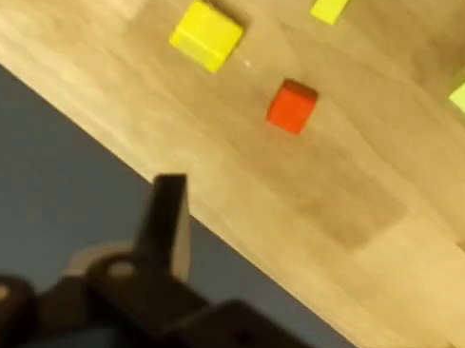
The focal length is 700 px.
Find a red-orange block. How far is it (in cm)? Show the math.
Pixel: (295, 102)
Edge pixels: (281, 127), (303, 85)
Size in the image = sqrt((303 - 281)^2 + (127 - 85)^2) = 47 px
Physical size ≈ 3.6 cm
Distance = focal length * physical size / size in the image = 700 * 3.6 / 47 = 53.6 cm
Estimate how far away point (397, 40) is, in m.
0.497
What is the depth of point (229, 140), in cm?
56.4
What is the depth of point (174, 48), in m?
0.532
